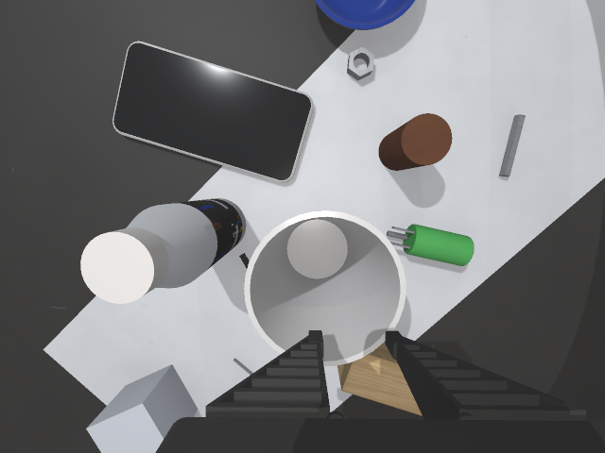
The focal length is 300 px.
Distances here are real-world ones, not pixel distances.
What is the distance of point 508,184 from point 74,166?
14.73 inches

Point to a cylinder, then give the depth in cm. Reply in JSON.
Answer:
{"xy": [416, 142], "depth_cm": 19.0}

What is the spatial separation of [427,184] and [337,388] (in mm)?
205

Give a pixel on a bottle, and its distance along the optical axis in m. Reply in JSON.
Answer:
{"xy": [162, 248], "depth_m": 0.129}

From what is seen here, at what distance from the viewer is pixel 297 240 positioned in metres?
0.257

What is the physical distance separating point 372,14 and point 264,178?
0.509 ft

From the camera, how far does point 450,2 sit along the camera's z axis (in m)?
0.235

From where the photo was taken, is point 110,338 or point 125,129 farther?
point 110,338

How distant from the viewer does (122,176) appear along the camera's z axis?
0.257 meters

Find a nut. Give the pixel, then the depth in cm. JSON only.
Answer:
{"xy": [366, 58], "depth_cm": 23.6}

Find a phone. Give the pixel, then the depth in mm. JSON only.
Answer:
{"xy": [211, 112], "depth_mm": 240}

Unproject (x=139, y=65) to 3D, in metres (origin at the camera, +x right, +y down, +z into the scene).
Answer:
(-0.130, -0.129, 0.236)

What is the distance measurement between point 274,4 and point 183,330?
29.1 centimetres

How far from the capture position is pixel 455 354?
0.274 metres

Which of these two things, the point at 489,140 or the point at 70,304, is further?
the point at 70,304

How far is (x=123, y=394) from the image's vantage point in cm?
26.4

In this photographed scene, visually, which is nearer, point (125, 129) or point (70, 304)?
point (125, 129)

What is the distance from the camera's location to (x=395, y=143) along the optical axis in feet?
0.663

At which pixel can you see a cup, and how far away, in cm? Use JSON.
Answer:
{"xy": [325, 285], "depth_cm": 24.7}

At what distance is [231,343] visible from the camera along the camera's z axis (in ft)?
0.902

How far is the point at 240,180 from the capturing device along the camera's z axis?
255 mm

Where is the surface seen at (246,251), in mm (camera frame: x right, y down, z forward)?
(-50, 22, 263)

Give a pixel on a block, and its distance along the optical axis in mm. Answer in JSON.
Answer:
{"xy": [378, 380], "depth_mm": 238}
